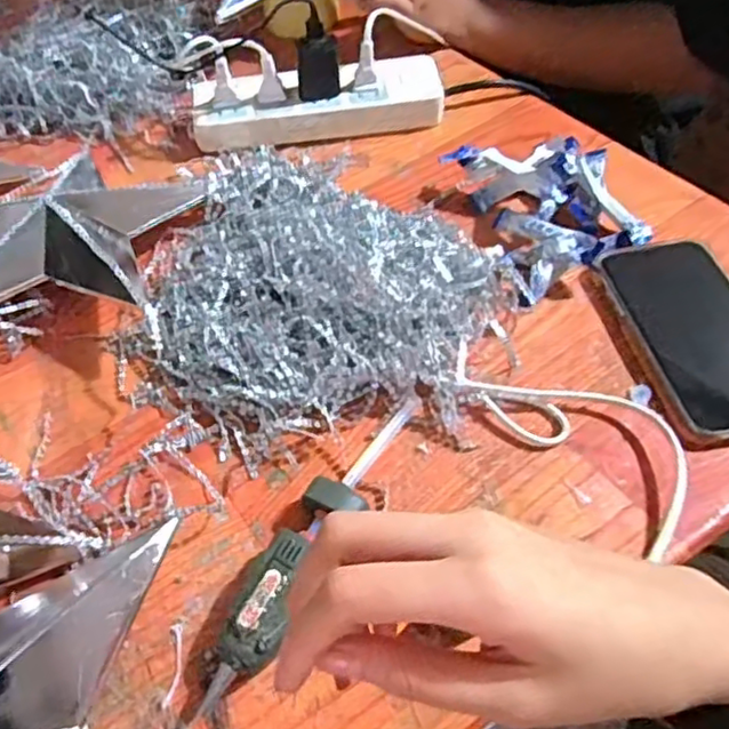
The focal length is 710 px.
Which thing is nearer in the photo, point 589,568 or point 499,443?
point 589,568

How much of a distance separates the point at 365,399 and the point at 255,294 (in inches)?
4.07

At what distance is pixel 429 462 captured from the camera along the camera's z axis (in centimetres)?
44.5

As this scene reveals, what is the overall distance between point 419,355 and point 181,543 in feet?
0.61

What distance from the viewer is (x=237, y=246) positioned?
506mm

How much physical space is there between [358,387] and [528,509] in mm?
121

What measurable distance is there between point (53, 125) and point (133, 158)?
3.95 inches

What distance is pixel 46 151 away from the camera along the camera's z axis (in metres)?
0.64

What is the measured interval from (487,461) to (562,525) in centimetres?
5.4

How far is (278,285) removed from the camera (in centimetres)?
47.4

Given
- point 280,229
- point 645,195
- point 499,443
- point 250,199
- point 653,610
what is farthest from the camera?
point 645,195

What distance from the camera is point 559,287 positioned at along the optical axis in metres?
0.53

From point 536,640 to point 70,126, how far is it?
645 mm

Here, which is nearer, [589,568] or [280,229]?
[589,568]

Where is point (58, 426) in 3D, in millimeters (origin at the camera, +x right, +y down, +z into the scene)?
(-208, 42, 458)

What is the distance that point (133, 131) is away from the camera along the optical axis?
2.177ft

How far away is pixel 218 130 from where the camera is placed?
62.5 centimetres

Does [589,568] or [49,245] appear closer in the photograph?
[589,568]

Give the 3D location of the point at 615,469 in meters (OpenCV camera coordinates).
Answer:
(0.144, 0.060, 0.443)

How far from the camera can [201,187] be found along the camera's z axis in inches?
22.24

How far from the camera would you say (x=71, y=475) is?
0.43 metres

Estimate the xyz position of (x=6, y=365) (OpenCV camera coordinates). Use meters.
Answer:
(-0.263, 0.000, 0.488)

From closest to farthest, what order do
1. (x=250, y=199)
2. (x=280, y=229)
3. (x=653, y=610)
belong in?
1. (x=653, y=610)
2. (x=280, y=229)
3. (x=250, y=199)
